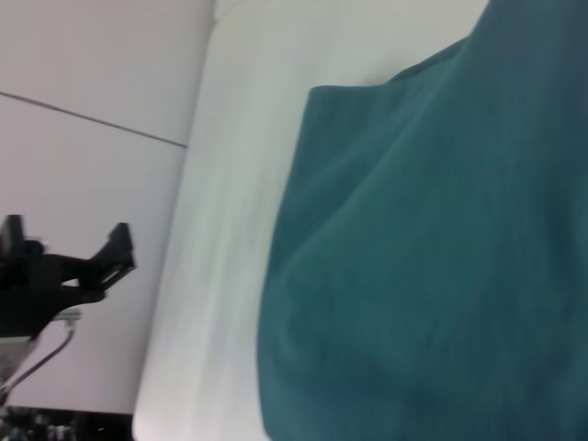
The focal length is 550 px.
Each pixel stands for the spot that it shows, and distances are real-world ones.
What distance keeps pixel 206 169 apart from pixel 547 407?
1.925ft

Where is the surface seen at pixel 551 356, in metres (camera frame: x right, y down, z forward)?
(0.091, 0.048, 0.202)

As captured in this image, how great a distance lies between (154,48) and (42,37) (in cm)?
15.1

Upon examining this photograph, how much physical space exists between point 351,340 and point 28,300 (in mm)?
235

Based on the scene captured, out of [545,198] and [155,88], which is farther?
[155,88]

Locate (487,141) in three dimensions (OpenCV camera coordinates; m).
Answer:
(0.084, -0.037, 0.251)

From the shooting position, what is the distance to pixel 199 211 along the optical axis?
0.715 m

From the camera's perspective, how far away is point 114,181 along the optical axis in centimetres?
81.1

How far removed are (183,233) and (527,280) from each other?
606mm

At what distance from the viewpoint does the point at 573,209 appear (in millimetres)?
218

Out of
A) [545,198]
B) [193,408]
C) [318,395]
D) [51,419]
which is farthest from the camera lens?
[51,419]

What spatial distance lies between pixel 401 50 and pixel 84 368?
2.161 feet

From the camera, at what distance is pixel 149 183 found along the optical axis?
0.832m

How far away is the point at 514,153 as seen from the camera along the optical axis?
0.775ft

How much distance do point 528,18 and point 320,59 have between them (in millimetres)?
239

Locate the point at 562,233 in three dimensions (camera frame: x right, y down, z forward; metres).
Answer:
(0.100, 0.004, 0.214)

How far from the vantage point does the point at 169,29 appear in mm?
846

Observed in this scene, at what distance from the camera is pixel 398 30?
0.368m

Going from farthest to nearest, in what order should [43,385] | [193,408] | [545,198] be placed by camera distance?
[43,385], [193,408], [545,198]

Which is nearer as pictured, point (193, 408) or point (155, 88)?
point (193, 408)

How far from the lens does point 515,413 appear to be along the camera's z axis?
0.688ft

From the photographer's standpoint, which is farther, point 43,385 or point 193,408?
point 43,385

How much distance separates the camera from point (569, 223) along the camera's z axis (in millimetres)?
216
